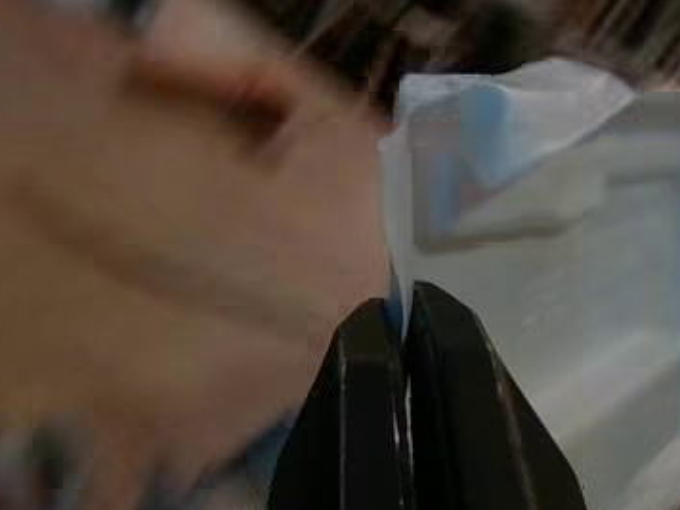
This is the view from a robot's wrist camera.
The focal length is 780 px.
Q1. Estimate the distance that separates the point at x=436, y=306 and the white plastic tray at pixel x=587, y=251. (Unit: cm)
A1. 6.6 cm

Q2. Tell me the distance from the viewpoint to the point at x=50, y=396. (Unit: cm)
A2. 30.9 cm

Q3. Of the point at x=207, y=146 and the white plastic tray at pixel x=587, y=251, which is a longer way from the camera?
A3. the point at x=207, y=146

Q4. Tell me: the point at x=436, y=306 or the point at x=675, y=266, which is nearer the camera?
A4. the point at x=436, y=306

Q5. Give the 3D distance separating the point at x=207, y=146 and the point at x=50, y=396. (Unit: cm)
A5. 24.1 cm

